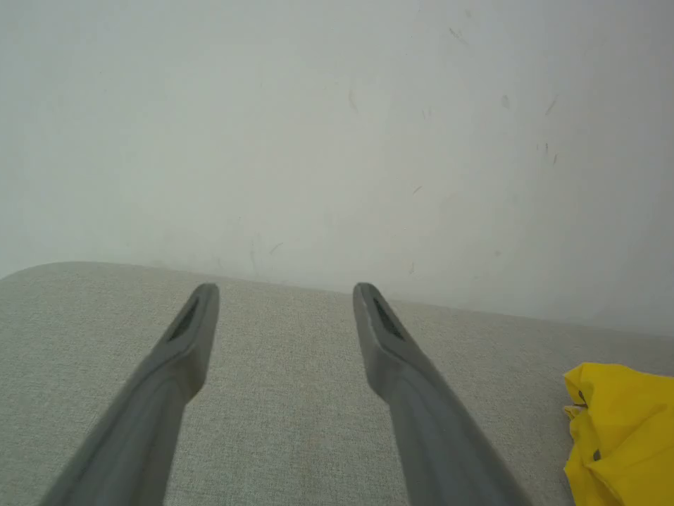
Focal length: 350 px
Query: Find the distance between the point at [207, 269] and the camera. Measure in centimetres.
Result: 56.9
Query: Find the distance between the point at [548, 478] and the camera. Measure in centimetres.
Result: 24.1
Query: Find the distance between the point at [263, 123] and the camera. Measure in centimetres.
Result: 47.0
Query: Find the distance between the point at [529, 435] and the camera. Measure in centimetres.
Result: 27.3
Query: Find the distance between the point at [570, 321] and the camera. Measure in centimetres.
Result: 64.6
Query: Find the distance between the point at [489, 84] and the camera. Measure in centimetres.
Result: 46.2
